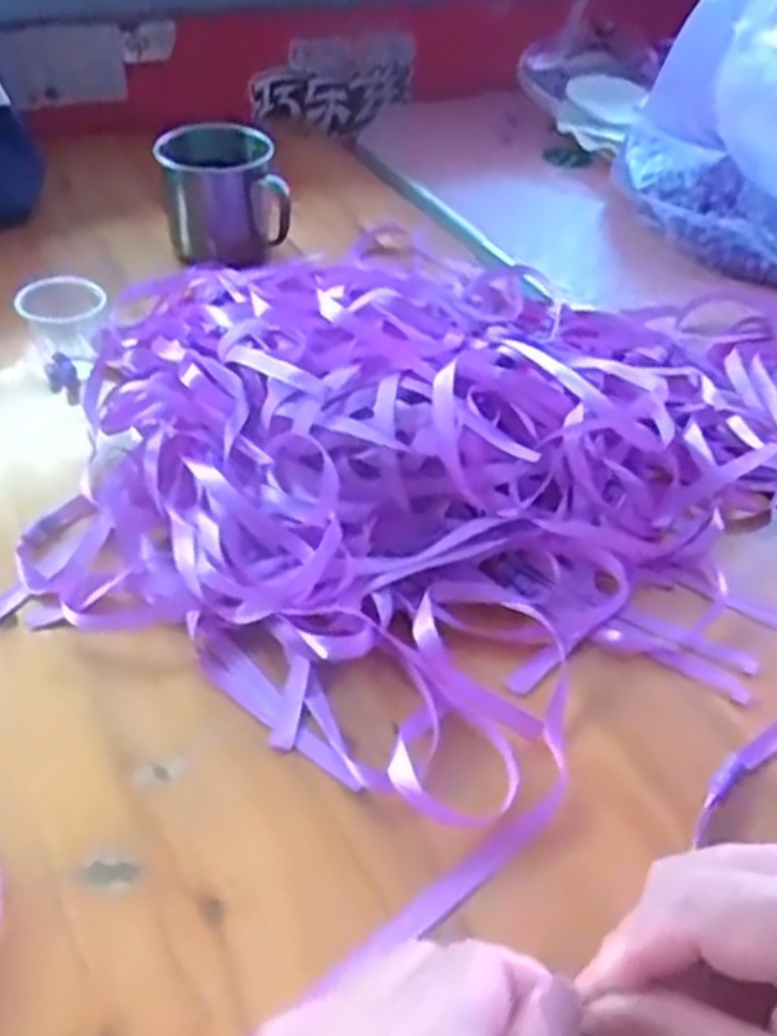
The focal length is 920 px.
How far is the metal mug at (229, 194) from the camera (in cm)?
67.8
